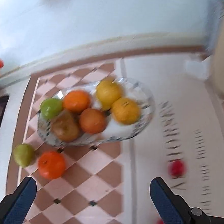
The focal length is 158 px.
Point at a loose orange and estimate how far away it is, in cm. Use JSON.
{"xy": [51, 165], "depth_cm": 31.0}
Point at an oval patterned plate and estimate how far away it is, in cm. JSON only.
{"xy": [144, 105], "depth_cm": 32.6}
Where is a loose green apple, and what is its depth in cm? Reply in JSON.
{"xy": [23, 154], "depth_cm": 34.6}
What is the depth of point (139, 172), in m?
0.296
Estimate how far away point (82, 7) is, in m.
0.307
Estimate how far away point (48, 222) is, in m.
0.309
